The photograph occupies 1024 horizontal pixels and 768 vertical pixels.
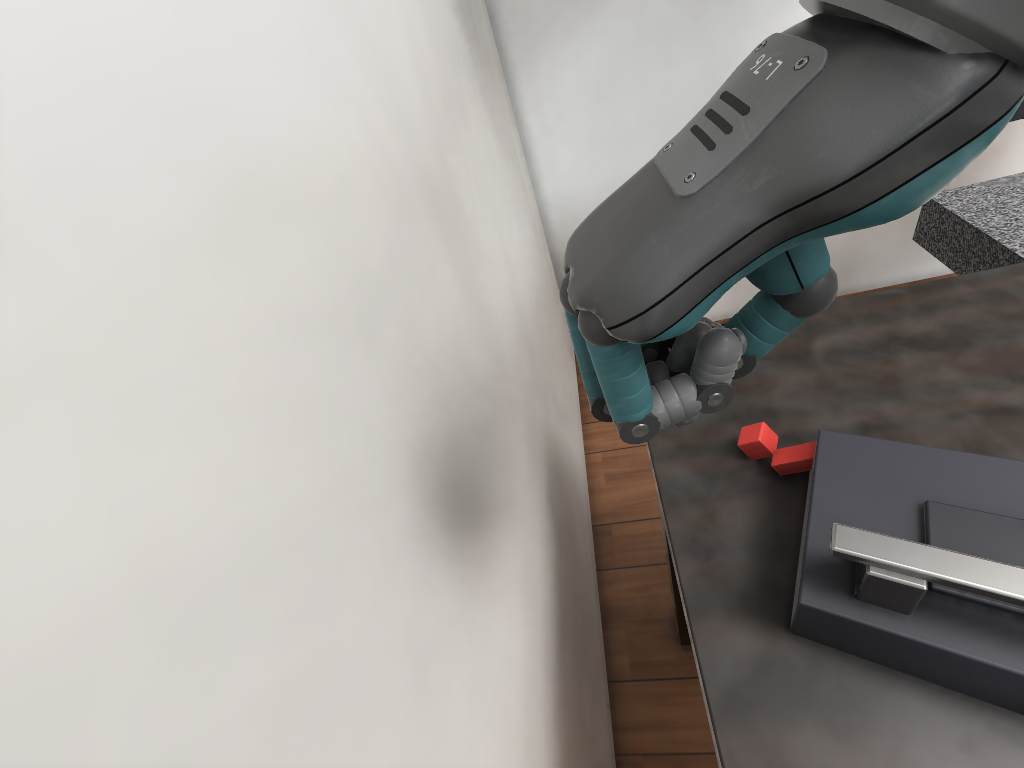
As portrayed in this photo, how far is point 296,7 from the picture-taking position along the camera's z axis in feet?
0.866

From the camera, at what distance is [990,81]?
3.58 inches

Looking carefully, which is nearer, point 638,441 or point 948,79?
point 948,79

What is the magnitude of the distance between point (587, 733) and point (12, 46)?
844 mm

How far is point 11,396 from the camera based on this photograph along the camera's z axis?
0.354 ft

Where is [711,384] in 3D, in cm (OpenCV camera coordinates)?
(6.8, 0.0, 16.2)

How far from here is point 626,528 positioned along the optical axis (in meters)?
1.220

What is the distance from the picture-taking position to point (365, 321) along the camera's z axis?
27.4 cm

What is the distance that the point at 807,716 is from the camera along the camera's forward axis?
0.931 feet

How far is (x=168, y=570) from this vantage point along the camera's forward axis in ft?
0.445

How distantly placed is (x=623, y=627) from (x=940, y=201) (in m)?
1.021

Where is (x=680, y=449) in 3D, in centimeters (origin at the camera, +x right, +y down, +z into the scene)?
(15.6, 6.1, 44.3)

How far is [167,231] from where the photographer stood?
0.512 ft

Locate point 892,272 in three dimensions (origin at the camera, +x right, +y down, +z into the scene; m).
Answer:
(1.227, -0.359, 1.537)

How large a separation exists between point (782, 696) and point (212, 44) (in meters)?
0.449

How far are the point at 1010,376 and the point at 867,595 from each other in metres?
0.288

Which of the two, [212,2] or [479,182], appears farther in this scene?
[479,182]

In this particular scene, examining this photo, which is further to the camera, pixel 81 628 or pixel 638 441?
pixel 638 441

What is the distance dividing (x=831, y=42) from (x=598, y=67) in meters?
1.303

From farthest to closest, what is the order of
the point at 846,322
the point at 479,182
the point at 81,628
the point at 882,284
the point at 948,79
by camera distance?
the point at 882,284
the point at 479,182
the point at 846,322
the point at 81,628
the point at 948,79

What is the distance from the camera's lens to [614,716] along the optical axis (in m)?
0.943

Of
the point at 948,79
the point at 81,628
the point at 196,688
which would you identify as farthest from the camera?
the point at 196,688

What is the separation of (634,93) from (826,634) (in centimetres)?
129.6
